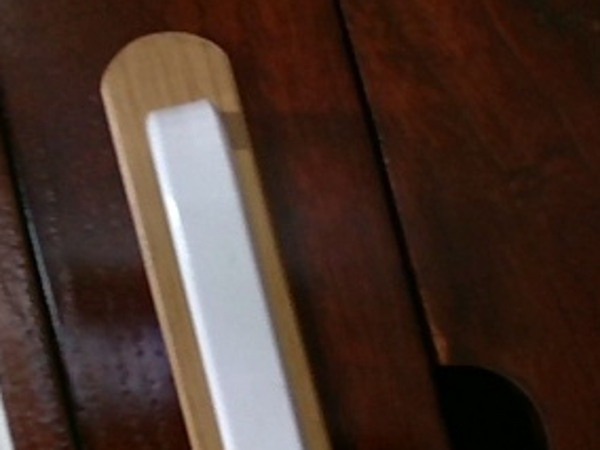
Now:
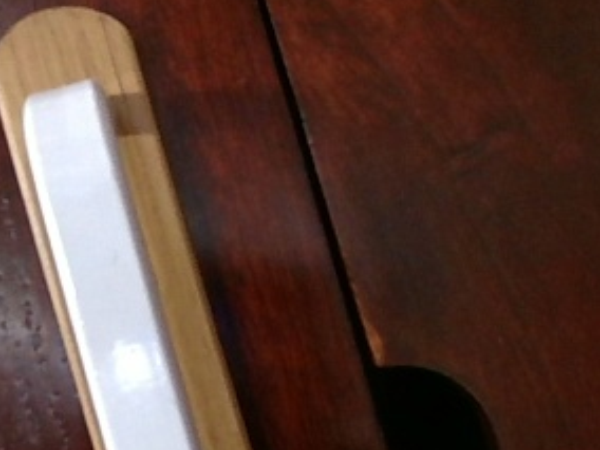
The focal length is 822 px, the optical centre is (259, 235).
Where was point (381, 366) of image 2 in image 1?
[444, 365]
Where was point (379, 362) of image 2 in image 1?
[443, 361]
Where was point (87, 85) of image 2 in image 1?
[205, 103]
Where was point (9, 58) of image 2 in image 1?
[120, 76]
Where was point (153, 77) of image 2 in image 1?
[248, 98]
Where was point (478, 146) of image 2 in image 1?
[535, 170]
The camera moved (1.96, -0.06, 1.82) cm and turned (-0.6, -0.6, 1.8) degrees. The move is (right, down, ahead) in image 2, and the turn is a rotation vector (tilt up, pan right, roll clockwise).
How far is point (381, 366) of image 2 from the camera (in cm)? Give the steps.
Match in image 1: (444, 365)
Lens distortion: small
With the camera's turn undone = (444, 365) rotated by (0.6, 0.6, -1.8) degrees = (457, 350)
Shift in x = 457 - 381 = 76 px
Pixels from centre = 457 - 259 = 198 px
Depth = (focal length * move right - pixels from centre * move ahead) / shift = (822 * 1.96 - 198 * 1.82) / 76 = (1611.12 - 360.36) / 76 = 1250.76 / 76 = 16.5 cm
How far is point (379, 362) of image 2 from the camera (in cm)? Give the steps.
Match in image 1: (443, 361)
Lens distortion: small
With the camera's turn undone = (443, 361) rotated by (0.6, 0.6, -1.8) degrees = (456, 347)
Shift in x = 456 - 379 = 77 px
Pixels from centre = 456 - 259 = 197 px
Depth = (focal length * move right - pixels from centre * move ahead) / shift = (822 * 1.96 - 197 * 1.82) / 77 = (1611.12 - 358.54) / 77 = 1252.58 / 77 = 16.3 cm
